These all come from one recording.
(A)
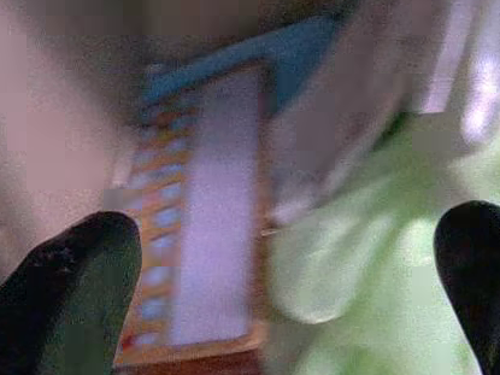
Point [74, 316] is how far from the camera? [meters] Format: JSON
{"estimate_m": 0.068}

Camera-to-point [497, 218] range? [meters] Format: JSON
{"estimate_m": 0.086}

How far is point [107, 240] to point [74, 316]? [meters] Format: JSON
{"estimate_m": 0.018}

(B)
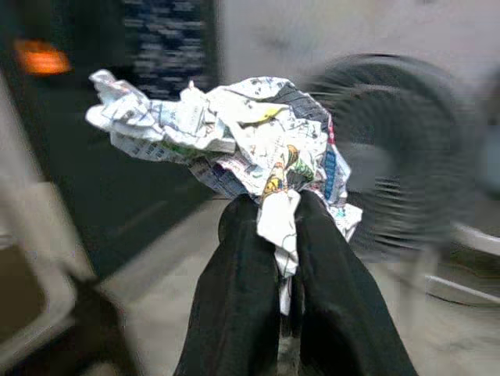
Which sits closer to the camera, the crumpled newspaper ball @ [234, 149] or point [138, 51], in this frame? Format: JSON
{"estimate": "crumpled newspaper ball @ [234, 149]"}

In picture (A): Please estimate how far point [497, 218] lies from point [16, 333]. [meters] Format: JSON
{"estimate_m": 0.078}

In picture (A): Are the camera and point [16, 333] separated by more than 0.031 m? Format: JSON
{"estimate": true}

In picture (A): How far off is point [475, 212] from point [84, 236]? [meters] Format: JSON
{"estimate_m": 0.070}

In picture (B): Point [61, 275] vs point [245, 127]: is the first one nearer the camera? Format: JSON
{"estimate": false}

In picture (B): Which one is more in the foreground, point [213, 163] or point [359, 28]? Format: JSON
{"estimate": "point [213, 163]"}

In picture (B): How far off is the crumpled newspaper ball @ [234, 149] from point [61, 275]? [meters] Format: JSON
{"estimate_m": 0.421}

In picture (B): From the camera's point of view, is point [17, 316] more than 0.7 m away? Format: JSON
{"estimate": false}

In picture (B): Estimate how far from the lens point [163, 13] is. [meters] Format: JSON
{"estimate_m": 0.944}

